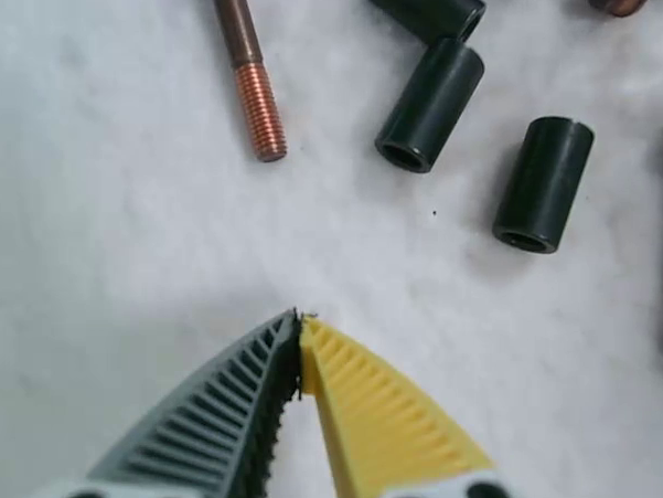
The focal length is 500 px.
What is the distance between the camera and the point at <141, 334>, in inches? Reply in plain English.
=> Along the camera's viewing axis, the point at <141, 334> is 5.6 inches out.
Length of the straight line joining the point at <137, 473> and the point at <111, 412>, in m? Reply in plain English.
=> Measured point to point, the point at <137, 473> and the point at <111, 412> are 0.067 metres apart.
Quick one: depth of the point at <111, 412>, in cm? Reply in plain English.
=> Relative to the camera, the point at <111, 412> sits at a depth of 14.0 centimetres.
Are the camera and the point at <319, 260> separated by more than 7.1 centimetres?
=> Yes.
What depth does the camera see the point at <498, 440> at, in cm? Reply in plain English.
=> In camera coordinates, the point at <498, 440> has a depth of 13.7 centimetres.
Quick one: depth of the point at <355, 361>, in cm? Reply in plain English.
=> Looking through the camera, the point at <355, 361> is about 11.1 centimetres away.
